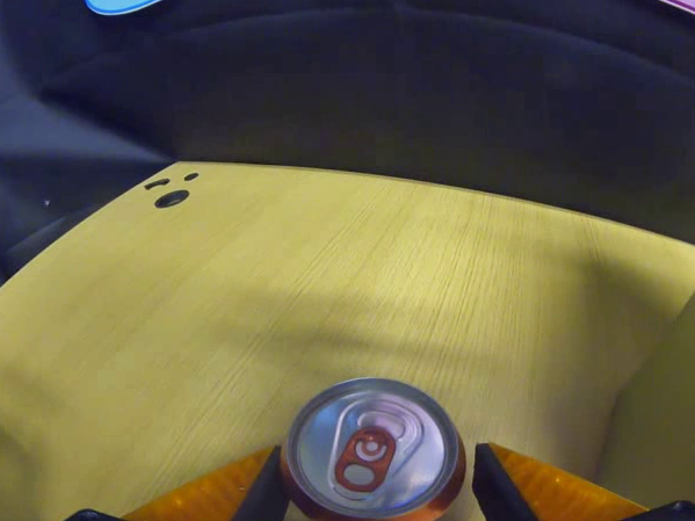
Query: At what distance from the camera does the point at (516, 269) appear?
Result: 323 mm
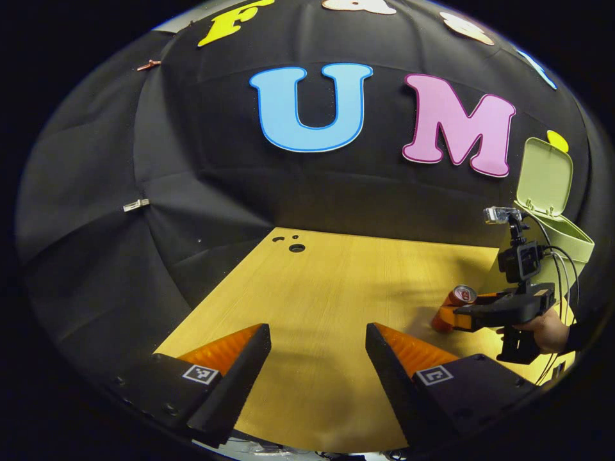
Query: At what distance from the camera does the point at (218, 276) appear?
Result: 748 mm
